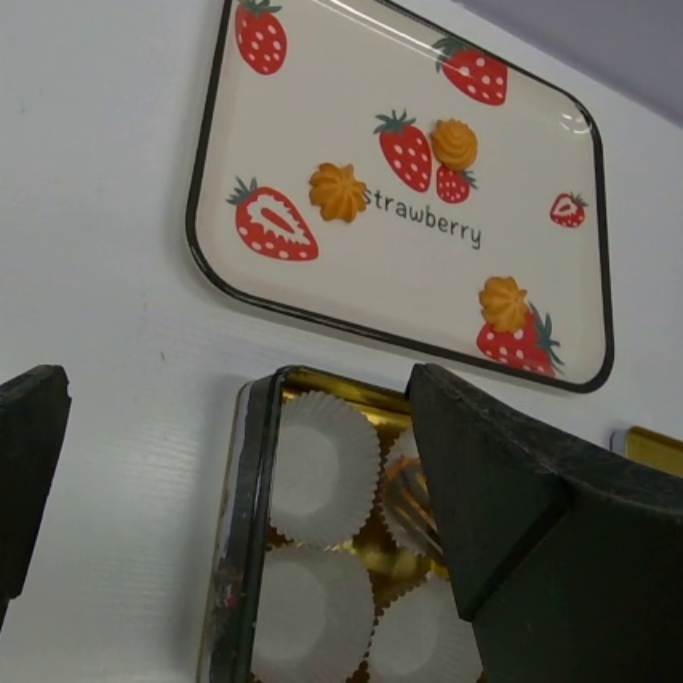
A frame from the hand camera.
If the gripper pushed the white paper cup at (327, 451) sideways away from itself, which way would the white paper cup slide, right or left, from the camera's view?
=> Right.
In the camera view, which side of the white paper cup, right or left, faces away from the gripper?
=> Right.
